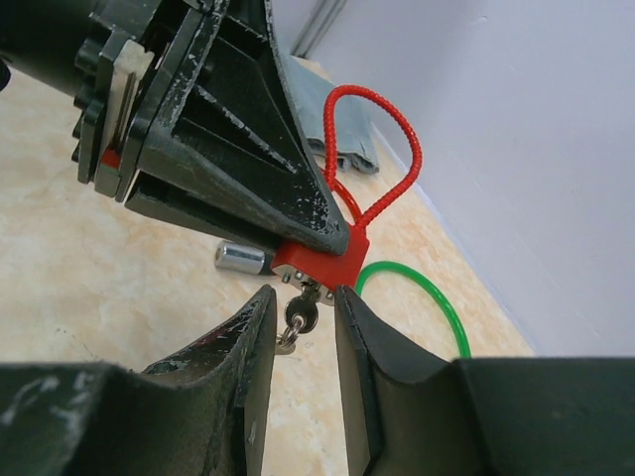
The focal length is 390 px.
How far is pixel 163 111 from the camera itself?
0.10m

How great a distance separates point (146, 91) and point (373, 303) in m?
0.38

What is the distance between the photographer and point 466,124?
62.8 cm

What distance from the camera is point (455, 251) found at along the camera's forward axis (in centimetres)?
64.9

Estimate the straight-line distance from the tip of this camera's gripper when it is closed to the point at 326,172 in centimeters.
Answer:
5.7

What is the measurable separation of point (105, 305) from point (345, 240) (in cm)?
21.3

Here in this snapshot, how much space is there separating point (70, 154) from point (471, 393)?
1.283 ft

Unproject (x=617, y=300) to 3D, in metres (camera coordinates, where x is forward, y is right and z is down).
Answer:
(0.521, 0.407, 0.081)

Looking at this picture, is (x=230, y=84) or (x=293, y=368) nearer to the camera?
(x=230, y=84)

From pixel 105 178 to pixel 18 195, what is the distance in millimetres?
223

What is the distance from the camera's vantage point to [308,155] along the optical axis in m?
0.15

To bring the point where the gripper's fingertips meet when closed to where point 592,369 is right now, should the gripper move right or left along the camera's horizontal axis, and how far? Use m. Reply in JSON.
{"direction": "right", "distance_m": 0.028}

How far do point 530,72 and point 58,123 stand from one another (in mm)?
596

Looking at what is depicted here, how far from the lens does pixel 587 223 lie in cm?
53.2

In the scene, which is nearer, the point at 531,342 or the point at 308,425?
the point at 308,425

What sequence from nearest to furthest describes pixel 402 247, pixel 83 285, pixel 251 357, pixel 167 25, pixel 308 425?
pixel 251 357 → pixel 167 25 → pixel 83 285 → pixel 308 425 → pixel 402 247

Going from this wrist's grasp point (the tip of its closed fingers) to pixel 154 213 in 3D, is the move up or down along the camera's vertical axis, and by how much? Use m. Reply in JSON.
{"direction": "up", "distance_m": 0.031}

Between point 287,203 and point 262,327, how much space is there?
51mm

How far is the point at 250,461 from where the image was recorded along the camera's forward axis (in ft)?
0.27

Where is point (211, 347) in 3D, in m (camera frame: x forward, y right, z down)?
(0.087, -0.024, 0.024)

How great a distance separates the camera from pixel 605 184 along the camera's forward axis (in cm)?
51.3

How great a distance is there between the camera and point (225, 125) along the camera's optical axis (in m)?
0.12

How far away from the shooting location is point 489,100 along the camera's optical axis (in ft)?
1.96

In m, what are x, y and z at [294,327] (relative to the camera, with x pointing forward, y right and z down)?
(0.149, -0.009, 0.033)

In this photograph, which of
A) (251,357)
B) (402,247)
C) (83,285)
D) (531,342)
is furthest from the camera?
(531,342)

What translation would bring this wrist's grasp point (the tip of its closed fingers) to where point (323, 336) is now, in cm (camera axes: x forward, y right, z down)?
(23.0, 1.0, 7.3)

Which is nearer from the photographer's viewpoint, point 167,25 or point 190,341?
point 167,25
